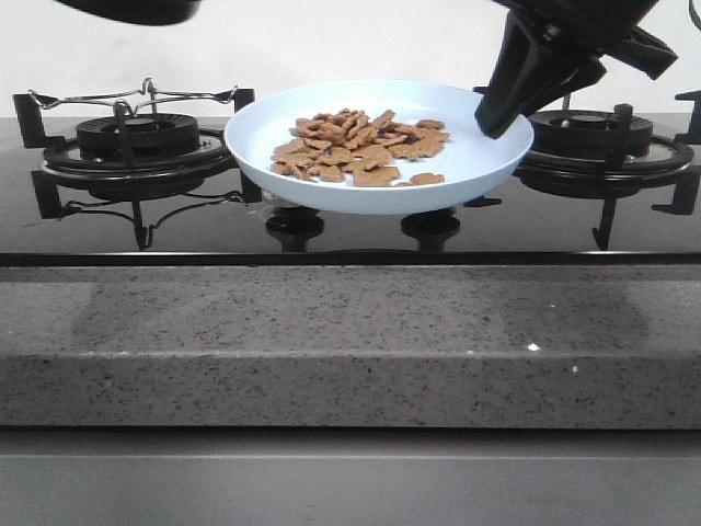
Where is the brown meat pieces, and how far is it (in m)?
(358, 148), 0.328 m
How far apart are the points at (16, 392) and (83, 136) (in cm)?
31.5
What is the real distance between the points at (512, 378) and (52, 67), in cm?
80.1
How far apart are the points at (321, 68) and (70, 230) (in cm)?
47.6
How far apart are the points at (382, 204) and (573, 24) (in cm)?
14.4
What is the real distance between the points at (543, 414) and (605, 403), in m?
0.027
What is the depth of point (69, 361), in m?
0.234
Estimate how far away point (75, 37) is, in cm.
75.7
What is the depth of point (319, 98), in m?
0.401
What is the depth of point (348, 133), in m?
0.334
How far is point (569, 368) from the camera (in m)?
0.232
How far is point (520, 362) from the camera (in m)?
0.232
